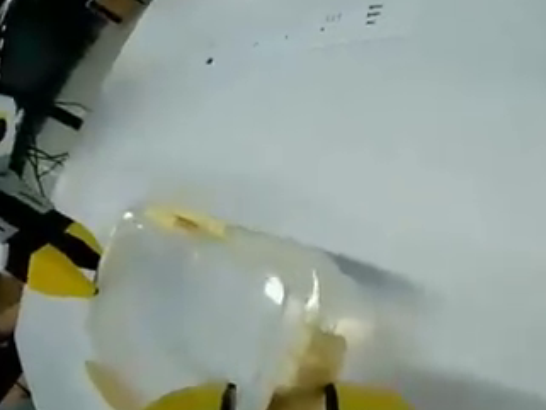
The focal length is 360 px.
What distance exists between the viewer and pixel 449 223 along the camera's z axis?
16.7 cm

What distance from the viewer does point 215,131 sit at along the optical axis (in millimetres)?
333

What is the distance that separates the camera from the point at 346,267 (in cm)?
19.7

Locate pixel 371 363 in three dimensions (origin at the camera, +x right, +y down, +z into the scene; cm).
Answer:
(5.1, 8.0, 16.6)

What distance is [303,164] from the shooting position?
0.246 metres

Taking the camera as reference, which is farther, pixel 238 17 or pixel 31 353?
pixel 31 353

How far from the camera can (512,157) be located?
0.155 meters

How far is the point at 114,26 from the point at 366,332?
20.173 ft

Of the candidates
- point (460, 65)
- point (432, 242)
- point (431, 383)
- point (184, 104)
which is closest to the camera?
point (431, 383)

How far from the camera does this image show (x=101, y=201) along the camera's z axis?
18.49 inches

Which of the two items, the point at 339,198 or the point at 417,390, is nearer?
the point at 417,390

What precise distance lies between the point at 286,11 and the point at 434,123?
22.9 cm

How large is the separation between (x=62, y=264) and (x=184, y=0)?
58.7cm

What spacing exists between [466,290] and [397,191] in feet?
0.223

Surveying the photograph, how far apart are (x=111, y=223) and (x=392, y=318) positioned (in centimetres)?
36.3

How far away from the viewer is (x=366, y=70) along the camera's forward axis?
240mm

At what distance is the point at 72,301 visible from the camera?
436 mm

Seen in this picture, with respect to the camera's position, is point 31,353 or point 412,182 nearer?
point 412,182

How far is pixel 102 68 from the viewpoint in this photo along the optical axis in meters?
4.219

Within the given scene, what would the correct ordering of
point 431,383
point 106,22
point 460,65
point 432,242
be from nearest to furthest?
point 431,383, point 432,242, point 460,65, point 106,22

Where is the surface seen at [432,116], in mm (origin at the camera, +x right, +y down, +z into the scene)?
(94, -53, 194)

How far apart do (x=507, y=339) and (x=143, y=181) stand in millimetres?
380

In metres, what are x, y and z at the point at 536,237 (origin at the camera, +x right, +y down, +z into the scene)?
(0.123, 0.013, 0.135)
